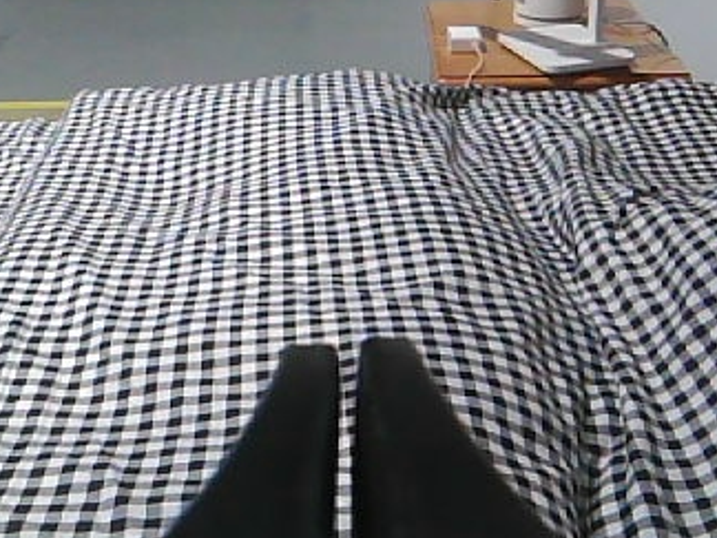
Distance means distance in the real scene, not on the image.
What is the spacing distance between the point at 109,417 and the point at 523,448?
0.29m

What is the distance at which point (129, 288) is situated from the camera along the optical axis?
0.97 metres

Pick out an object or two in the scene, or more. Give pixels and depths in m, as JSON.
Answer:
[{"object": "sheet", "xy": [189, 253], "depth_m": 1.023}]

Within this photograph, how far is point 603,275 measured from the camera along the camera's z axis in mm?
1008

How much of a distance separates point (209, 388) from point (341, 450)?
2.376 ft

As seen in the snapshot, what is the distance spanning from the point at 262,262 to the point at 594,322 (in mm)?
297

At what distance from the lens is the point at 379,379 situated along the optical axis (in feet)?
0.35

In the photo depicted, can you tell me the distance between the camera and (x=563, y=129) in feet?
4.42

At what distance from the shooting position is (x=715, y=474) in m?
0.79

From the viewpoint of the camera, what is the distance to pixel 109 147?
4.252 ft

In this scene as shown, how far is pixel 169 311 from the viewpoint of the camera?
3.029 ft

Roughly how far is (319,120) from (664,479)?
636 mm

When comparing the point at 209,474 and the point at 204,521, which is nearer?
the point at 204,521

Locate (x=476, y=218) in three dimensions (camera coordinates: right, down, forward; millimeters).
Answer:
(115, -49, 1064)

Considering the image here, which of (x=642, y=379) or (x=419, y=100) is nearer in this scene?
(x=642, y=379)

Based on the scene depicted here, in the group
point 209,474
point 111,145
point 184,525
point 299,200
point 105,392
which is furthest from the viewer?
point 111,145

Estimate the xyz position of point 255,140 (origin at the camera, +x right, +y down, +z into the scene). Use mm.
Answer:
(-119, -148, 1255)

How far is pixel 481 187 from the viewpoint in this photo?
1.16 m
